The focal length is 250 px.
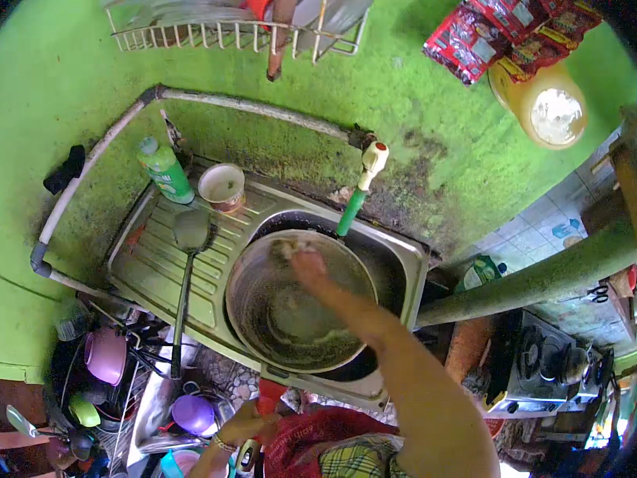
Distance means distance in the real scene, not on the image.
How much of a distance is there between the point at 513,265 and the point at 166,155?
3.091 feet

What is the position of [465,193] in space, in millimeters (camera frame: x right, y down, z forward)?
(274, -86, 388)

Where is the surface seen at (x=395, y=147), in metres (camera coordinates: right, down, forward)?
(0.128, -0.151, 0.372)

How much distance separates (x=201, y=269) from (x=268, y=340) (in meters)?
0.22

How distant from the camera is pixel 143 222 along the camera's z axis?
0.50 metres

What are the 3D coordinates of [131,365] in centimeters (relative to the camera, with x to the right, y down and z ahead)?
(-41.3, 27.9, 36.8)

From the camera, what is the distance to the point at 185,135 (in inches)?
20.91

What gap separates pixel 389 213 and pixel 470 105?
317mm

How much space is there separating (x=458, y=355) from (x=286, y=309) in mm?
613

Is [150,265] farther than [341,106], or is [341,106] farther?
[150,265]

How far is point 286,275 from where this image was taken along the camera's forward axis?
0.62 metres

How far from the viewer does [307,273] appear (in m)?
0.55

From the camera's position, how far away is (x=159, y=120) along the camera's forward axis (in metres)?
0.47

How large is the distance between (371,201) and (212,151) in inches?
16.27

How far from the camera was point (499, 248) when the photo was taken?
581 mm

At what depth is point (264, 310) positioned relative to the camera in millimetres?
545

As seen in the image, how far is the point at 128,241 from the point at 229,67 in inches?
18.31

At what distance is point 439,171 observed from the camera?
0.37 m

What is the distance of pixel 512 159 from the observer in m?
0.28

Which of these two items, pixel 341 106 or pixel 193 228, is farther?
pixel 193 228
